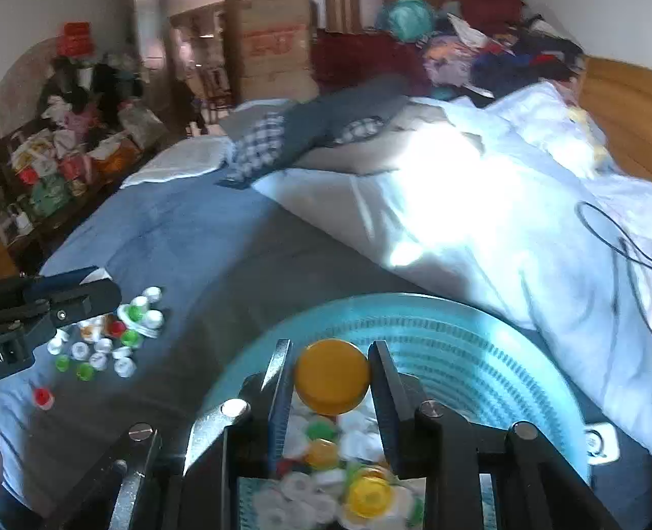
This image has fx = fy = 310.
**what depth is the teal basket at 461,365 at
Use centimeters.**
It's about 33.7 cm away.

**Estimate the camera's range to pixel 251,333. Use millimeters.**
That's 455 mm.

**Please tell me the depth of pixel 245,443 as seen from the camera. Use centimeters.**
Estimated at 6.6 cm.

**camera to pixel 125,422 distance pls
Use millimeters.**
Estimated at 316 mm.

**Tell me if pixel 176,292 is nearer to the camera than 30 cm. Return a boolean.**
false

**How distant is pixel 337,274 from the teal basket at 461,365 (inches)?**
I get 11.2 in.

